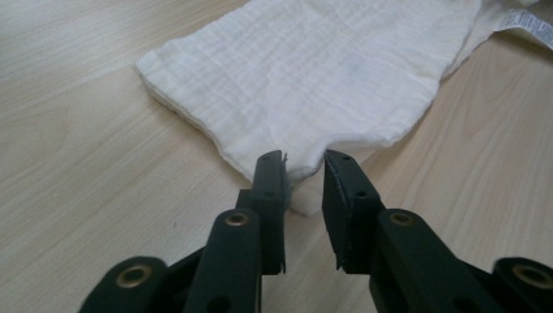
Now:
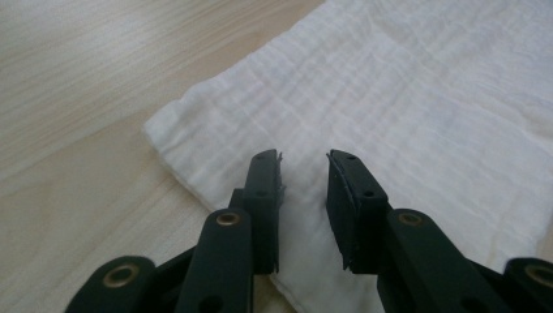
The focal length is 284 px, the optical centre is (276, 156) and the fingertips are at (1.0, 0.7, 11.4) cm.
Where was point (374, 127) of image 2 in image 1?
[300, 68]
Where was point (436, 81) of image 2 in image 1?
[349, 42]
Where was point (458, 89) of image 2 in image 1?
[366, 48]
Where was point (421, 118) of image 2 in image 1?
[336, 65]
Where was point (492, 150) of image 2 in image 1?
[383, 84]
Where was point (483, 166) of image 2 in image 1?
[376, 93]
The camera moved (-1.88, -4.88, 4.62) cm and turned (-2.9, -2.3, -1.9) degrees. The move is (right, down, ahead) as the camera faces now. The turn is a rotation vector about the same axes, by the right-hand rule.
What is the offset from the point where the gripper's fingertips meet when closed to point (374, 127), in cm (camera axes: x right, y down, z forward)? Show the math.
In image 1: (300, 68)
Lens distortion: small
With the camera's turn undone = (300, 68) rotated by (2.9, 2.3, 1.9) degrees = (315, 53)
Parallax in y = 53 - 127 = -74 px
Pixels from centre = 53 - 156 = -103 px
Depth = (focal length × move down - pixels from centre × move ahead) / parallax = (284 × (-4.88) - (-103) × 4.62) / (-74) = (-1385.92 - (-475.86)) / (-74) = -910.06 / (-74) = 12.3 cm
Right of the camera = (x - centre x) × depth / focal length = (374 - 276) × 12.3 / 284 = 4.2 cm
Down from the camera = (y - centre y) × depth / focal length = (127 - 156) × 12.3 / 284 = -1.3 cm
From the fingertips = (right, down, depth) - fingertips = (4.2, -1.3, 12.3) - (1.0, 0.7, 11.4) = (3.2, -2.0, 0.9) cm
Between the fingers? no
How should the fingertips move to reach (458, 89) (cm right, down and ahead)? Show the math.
In image 1: (366, 48)
Lens distortion: small
With the camera's turn undone = (366, 48) rotated by (2.9, 2.3, 1.9) degrees = (385, 33)
Parallax in x = 385 - 458 = -73 px
Pixels from centre = 385 - 276 = 109 px
Depth = (focal length × move right - pixels from centre × move ahead) / parallax = (284 × (-1.88) - 109 × 4.62) / (-73) = (-533.92 - 503.58) / (-73) = -1037.5 / (-73) = 14.2 cm
Right of the camera = (x - centre x) × depth / focal length = (458 - 276) × 14.2 / 284 = 9.1 cm
Down from the camera = (y - centre y) × depth / focal length = (89 - 156) × 14.2 / 284 = -3.4 cm
From the fingertips = (right, down, depth) - fingertips = (9.1, -3.4, 14.2) - (1.0, 0.7, 11.4) = (8.1, -4.1, 2.8) cm
Between the fingers? no
